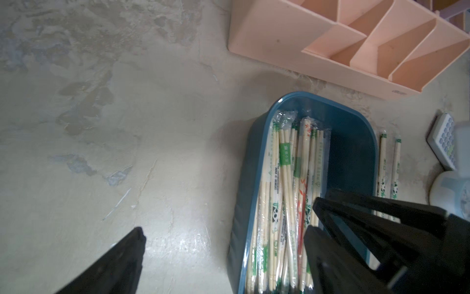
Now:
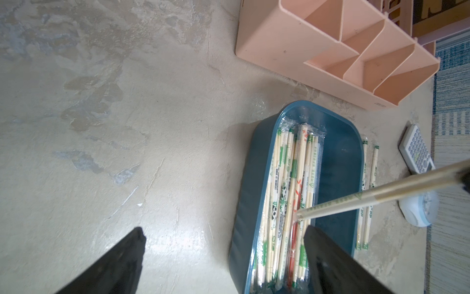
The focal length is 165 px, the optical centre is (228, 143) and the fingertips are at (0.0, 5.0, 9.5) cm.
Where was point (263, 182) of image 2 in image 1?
[256, 181]
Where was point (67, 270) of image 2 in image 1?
[65, 270]
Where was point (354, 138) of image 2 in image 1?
[365, 131]
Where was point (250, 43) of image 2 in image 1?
[240, 35]
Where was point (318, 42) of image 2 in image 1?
[312, 26]
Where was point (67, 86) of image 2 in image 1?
[61, 92]
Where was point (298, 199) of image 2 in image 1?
[303, 200]
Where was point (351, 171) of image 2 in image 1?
[363, 169]
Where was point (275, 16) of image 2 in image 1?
[261, 1]
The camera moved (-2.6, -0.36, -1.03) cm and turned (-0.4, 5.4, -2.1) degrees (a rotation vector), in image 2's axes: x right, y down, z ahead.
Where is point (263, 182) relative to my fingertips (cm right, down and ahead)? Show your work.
Match in image 1: (256, 181)
Lens distortion: small
Corrected for the turn = (256, 181) rotated by (0.4, -5.4, 2.1) degrees = (239, 180)
Parallax in x = 239 - 263 = -24 px
Pixels from centre = 239 - 228 = 11 px
Depth = (focal length * move right - pixels from centre * move ahead) / parallax = (165 * (-2.6) - 11 * (-1.03)) / (-24) = (-429 - (-11.33)) / (-24) = -417.67 / (-24) = 17.4 cm
Right of the camera ≈ 3.8 cm
Down from the camera ≈ 3.9 cm
Offset = (right, down, depth) - fingertips = (3.8, 3.9, 17.4) - (0.0, 5.0, 9.5) = (3.8, -1.1, 7.9) cm
Would closing now pinch that exact spot? no
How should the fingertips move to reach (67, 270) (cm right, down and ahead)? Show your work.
Match in image 1: (65, 270)
Lens distortion: small
Corrected for the turn = (65, 270) rotated by (0.4, -5.4, 2.1) degrees = (27, 275)
Parallax in x = 27 - 67 = -40 px
Pixels from centre = 27 - 228 = -201 px
Depth = (focal length * move right - pixels from centre * move ahead) / parallax = (165 * (-2.6) - (-201) * (-1.03)) / (-40) = (-429 - 207.03) / (-40) = -636.03 / (-40) = 15.9 cm
Right of the camera ≈ -15.5 cm
Down from the camera ≈ 11.6 cm
Offset = (right, down, depth) - fingertips = (-15.5, 11.6, 15.9) - (0.0, 5.0, 9.5) = (-15.5, 6.6, 6.4) cm
Would closing now pinch that exact spot? no
